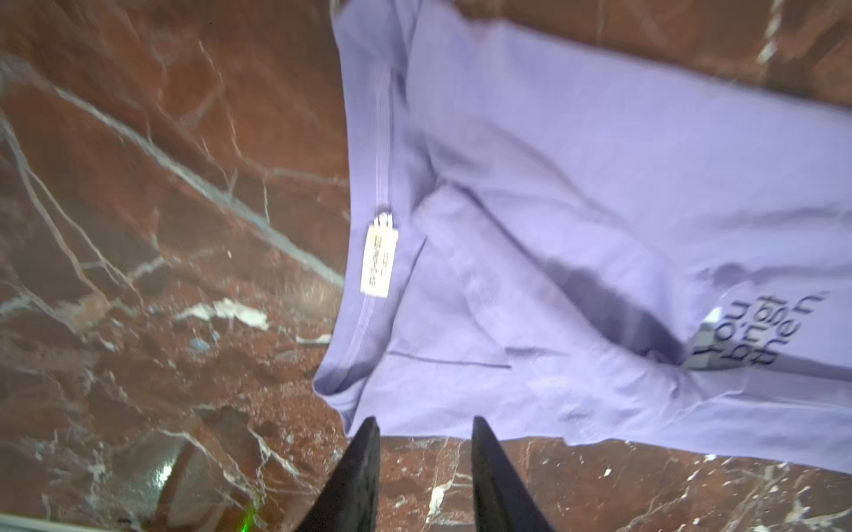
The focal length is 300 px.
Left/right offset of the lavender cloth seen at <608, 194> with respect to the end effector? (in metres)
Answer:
Right by 0.100 metres.
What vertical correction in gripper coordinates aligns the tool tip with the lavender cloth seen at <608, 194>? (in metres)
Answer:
Up by 0.047 metres.
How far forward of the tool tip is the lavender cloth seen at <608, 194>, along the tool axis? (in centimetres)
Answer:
9.6 centimetres.
